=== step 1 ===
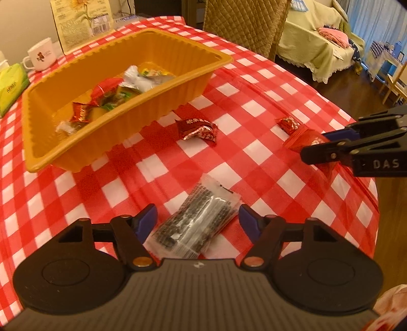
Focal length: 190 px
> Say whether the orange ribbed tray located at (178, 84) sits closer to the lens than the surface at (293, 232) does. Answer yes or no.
no
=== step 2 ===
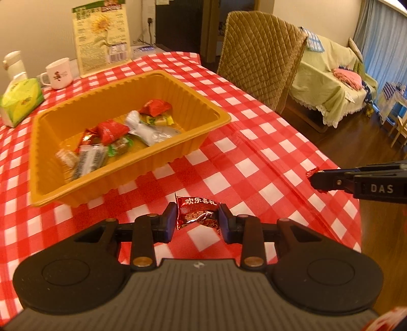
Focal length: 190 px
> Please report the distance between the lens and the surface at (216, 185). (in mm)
roughly 256 millimeters
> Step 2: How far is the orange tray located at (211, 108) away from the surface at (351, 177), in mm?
roughly 206 millimeters
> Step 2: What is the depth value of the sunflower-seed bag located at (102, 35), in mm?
roughly 472 millimeters
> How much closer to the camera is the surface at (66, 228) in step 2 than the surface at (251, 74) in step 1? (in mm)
130 millimeters
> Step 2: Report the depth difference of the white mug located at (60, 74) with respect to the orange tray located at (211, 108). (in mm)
roughly 144 millimeters
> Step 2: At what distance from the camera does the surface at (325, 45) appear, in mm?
roughly 1679 millimeters
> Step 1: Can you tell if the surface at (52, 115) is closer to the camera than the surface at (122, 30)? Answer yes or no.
yes
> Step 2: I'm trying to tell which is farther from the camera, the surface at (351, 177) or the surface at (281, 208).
the surface at (281, 208)
